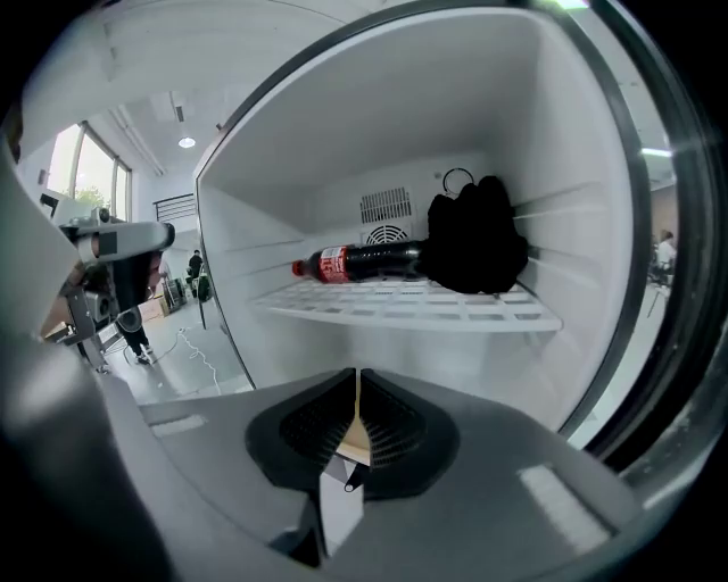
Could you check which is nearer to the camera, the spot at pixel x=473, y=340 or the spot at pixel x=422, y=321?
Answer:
The spot at pixel x=422, y=321
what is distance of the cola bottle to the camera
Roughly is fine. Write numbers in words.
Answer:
Two hundred forty-three millimetres
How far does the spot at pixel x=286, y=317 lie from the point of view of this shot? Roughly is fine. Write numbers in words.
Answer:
Three hundred two millimetres
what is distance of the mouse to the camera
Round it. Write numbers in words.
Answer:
Not in the image
